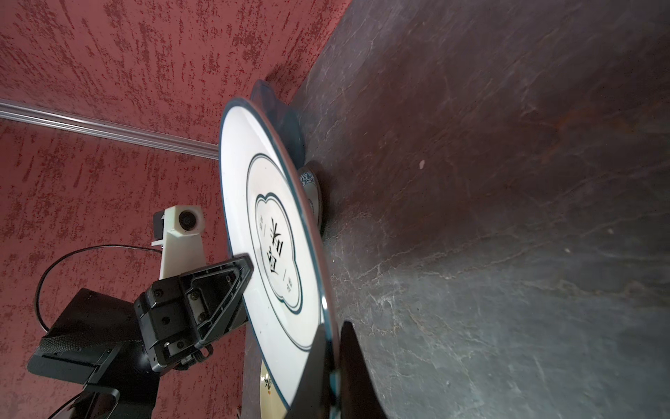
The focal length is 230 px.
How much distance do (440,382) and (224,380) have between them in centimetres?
72.3

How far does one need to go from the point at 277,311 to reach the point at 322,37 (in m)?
0.456

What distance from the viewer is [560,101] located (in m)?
0.133

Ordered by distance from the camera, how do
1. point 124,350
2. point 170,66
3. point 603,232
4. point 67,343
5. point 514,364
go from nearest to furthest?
point 603,232
point 514,364
point 67,343
point 124,350
point 170,66

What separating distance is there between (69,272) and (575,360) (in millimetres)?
885

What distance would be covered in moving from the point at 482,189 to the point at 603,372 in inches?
4.03

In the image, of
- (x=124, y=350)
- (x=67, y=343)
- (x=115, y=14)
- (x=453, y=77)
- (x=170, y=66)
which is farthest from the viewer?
(x=170, y=66)

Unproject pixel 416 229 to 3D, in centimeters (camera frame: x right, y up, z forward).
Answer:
(7.6, -2.1, 20.9)

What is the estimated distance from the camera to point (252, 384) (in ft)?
1.882

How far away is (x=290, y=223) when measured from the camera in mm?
129

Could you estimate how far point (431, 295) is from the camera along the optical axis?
0.621 ft

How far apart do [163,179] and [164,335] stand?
2.146 ft

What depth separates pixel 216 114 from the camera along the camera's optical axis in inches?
25.28

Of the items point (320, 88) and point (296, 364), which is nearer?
point (296, 364)

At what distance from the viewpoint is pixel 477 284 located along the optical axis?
0.528 ft

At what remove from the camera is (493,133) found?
16.2 centimetres

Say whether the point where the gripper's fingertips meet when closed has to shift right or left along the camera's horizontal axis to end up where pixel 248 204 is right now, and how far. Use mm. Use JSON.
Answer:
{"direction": "left", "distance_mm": 64}

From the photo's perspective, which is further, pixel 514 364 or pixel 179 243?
pixel 179 243

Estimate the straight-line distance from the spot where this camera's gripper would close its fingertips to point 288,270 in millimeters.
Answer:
61

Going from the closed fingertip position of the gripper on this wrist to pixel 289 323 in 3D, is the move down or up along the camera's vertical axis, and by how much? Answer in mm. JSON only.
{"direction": "down", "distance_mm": 25}

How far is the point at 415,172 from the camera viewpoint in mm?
216

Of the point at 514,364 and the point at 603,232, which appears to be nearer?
the point at 603,232

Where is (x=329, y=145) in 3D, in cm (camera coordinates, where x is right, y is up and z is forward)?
(-0.2, 8.3, 36.3)

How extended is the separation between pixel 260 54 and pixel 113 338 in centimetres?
47.5

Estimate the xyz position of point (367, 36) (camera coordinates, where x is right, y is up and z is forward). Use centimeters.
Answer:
(4.7, 20.2, 30.3)

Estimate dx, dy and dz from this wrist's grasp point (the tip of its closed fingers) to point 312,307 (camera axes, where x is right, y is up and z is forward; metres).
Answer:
(-0.009, -0.001, 0.031)

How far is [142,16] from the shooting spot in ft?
1.283
